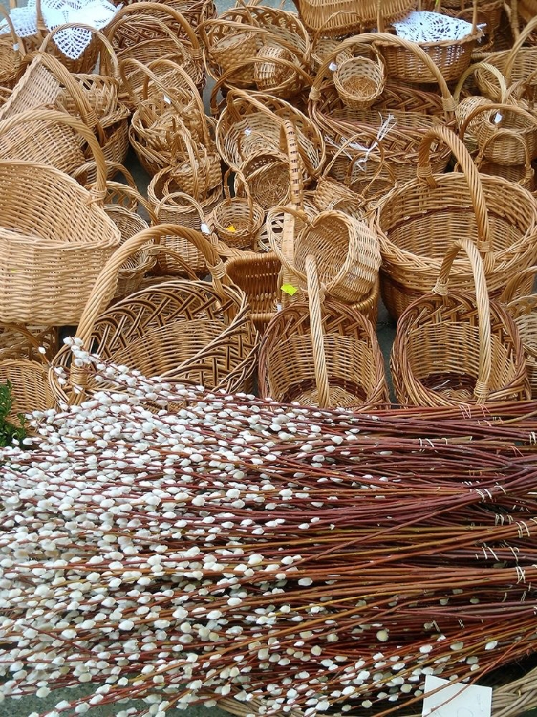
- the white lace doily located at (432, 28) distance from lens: 2.87 meters
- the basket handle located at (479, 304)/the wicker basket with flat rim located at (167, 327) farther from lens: the wicker basket with flat rim
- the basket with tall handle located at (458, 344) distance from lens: 2.33 meters
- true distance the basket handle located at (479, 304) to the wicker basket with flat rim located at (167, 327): 0.74 meters
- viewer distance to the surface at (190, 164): 2.78 meters
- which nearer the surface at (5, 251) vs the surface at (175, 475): the surface at (175, 475)
